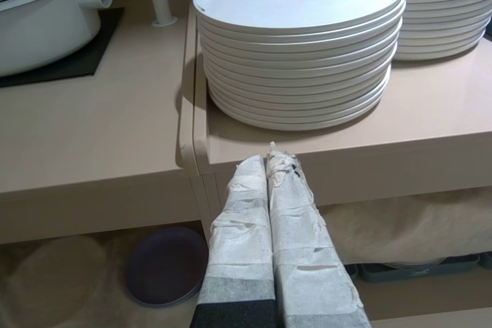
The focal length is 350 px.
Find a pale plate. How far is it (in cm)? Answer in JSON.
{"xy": [280, 10], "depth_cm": 35.9}
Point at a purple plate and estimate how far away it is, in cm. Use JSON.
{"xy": [166, 264], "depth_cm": 77.6}
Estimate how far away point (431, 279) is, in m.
0.76
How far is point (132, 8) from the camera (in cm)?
79.0
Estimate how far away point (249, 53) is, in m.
0.35
